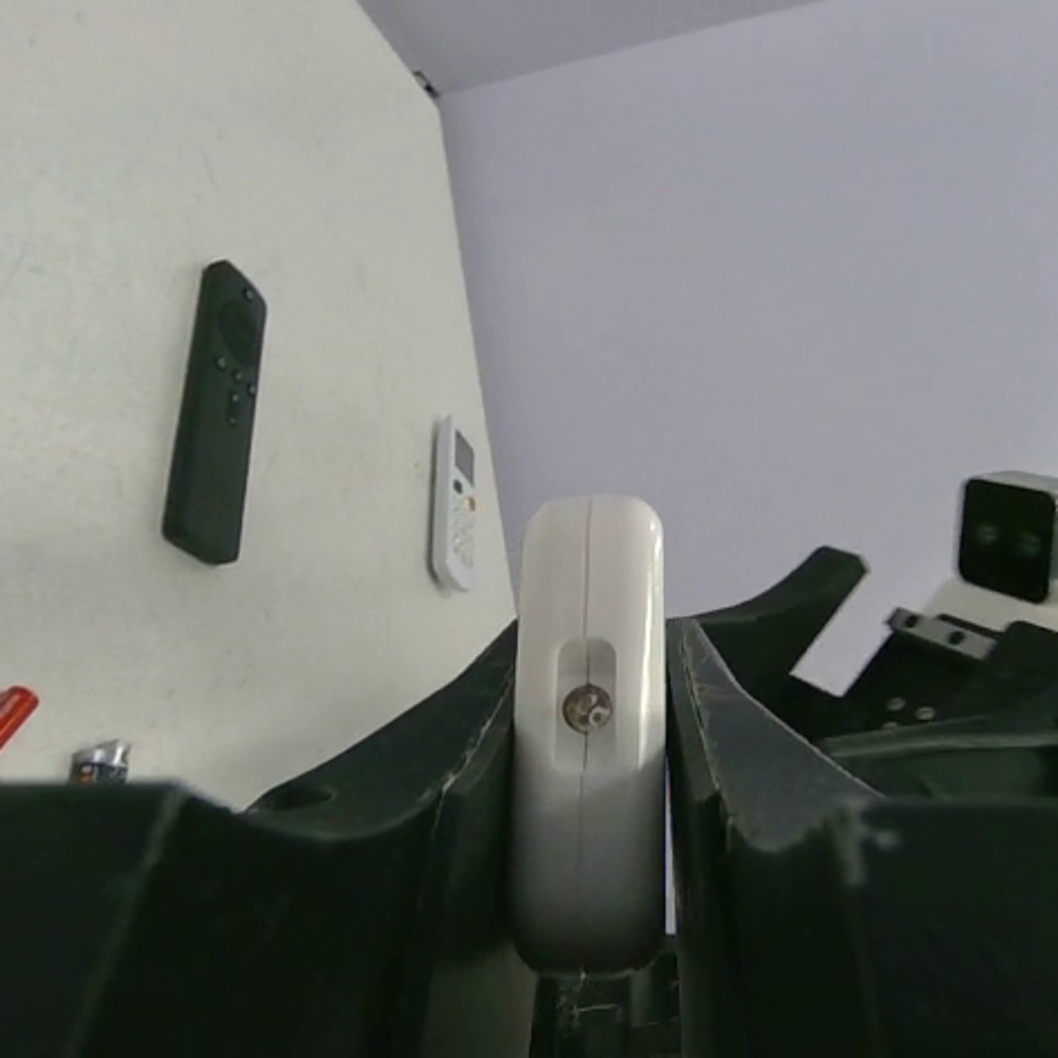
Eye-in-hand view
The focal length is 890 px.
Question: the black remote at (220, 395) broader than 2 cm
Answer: yes

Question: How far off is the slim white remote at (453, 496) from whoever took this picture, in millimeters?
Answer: 667 mm

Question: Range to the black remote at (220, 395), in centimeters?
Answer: 40.4 cm

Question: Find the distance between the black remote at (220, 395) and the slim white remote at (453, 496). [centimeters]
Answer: 27.1 cm

